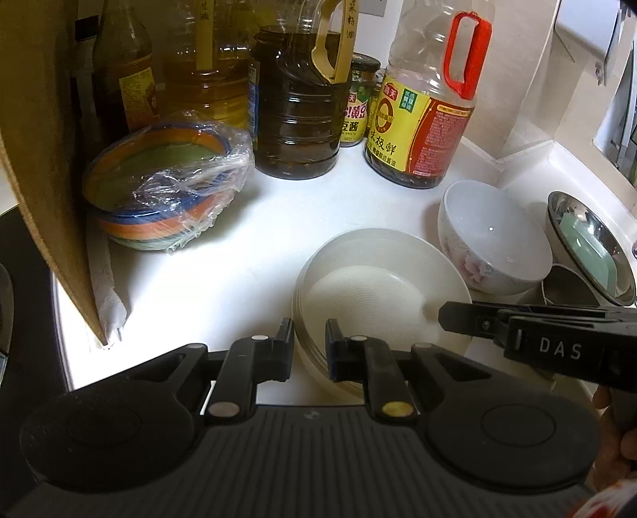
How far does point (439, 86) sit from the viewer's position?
0.826 ft

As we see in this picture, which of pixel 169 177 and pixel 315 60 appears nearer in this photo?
pixel 169 177

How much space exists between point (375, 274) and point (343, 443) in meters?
0.18

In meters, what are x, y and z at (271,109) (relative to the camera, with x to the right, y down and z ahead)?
(-0.039, -0.141, 0.269)

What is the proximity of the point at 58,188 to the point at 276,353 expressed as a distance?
0.621 ft

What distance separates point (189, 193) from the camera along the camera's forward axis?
0.625 feet

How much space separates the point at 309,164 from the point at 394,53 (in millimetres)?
160

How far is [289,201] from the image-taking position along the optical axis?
0.31 m

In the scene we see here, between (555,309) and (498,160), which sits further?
(498,160)

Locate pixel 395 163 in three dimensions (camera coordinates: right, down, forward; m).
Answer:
(0.099, -0.104, 0.329)

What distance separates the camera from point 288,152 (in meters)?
0.30

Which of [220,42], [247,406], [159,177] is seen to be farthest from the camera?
[220,42]

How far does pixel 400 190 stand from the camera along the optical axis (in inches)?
13.64

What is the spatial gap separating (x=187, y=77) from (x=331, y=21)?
0.16 metres

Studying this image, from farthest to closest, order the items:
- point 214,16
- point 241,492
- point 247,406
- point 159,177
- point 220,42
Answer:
point 220,42, point 214,16, point 159,177, point 247,406, point 241,492

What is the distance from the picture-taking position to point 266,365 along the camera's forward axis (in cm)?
9.9

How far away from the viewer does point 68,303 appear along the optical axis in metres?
0.20

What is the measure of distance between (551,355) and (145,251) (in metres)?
0.29

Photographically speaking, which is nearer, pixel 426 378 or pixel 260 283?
pixel 426 378

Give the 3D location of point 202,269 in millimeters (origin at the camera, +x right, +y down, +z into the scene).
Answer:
(-92, 15, 238)

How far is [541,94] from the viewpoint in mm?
280

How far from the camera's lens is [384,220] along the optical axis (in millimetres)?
307

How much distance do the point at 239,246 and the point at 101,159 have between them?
0.16 metres
